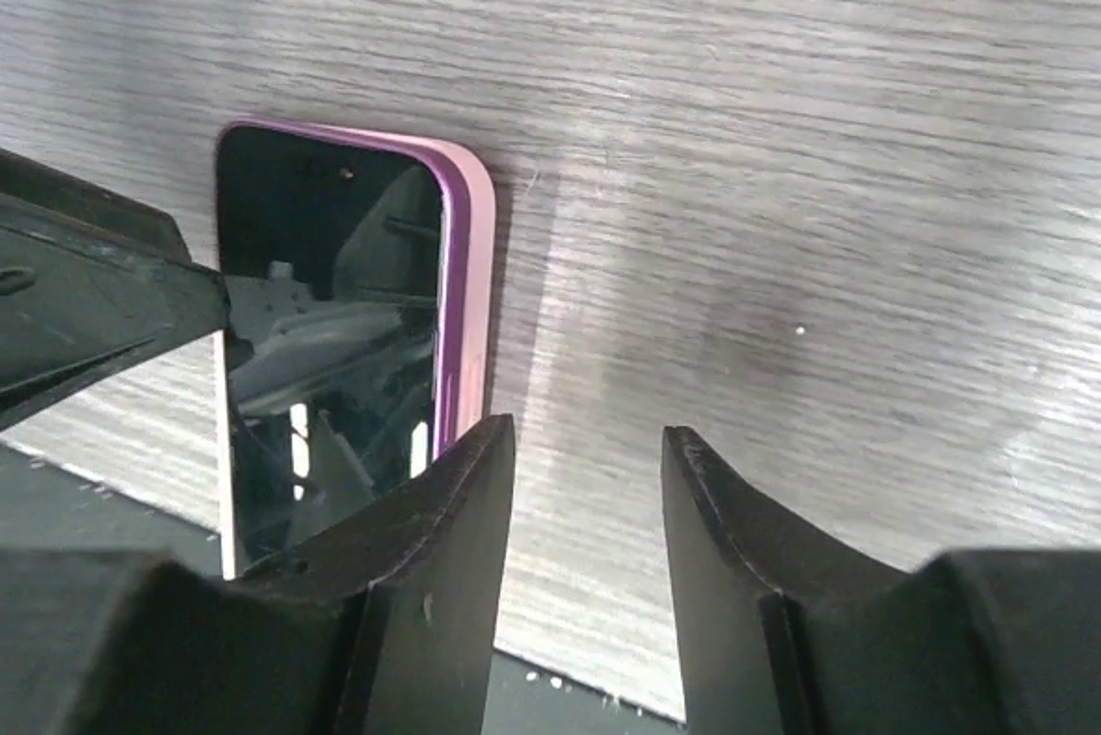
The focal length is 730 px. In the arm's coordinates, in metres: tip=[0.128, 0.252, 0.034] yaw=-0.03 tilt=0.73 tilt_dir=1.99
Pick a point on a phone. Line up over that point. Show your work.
Phone: pixel (354, 233)
Going straight down, the gripper lands at: (621, 415)
Offset right in the image: about -0.052 m
Offset up in the image: about 0.041 m
Image right, in the arm's axes = (cos(yaw), sin(yaw)) = (cos(-0.03), sin(-0.03)) = (1.000, -0.030)
Image up, in the arm's axes = (-sin(yaw), cos(yaw)) = (0.030, 1.000)
Move = offset right * image right + offset up * image up = -0.052 * (1.000, -0.030) + 0.041 * (0.030, 1.000) = (-0.051, 0.043) m
New position = tip + move = (0.128, 0.252) + (-0.051, 0.043) = (0.077, 0.295) m
Distance to move = sqrt((-0.051)^2 + 0.043^2) = 0.067 m
Already lined up (within 0.02 m)? 0.067 >= 0.02, so no
